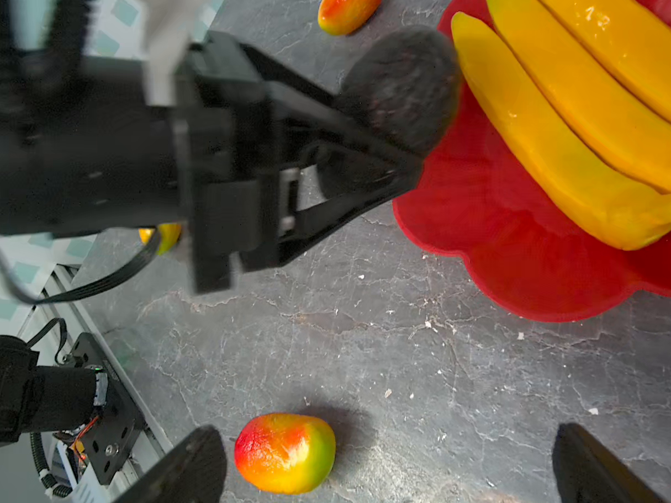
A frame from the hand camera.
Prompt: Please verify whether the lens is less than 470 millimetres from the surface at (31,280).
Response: nope

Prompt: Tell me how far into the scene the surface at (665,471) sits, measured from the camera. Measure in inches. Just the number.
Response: 6.5

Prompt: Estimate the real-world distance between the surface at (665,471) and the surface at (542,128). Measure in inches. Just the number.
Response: 7.4

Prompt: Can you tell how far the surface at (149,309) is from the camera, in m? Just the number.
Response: 0.491

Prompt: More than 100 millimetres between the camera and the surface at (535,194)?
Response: yep

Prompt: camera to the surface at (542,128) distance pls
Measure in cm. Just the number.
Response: 21.9

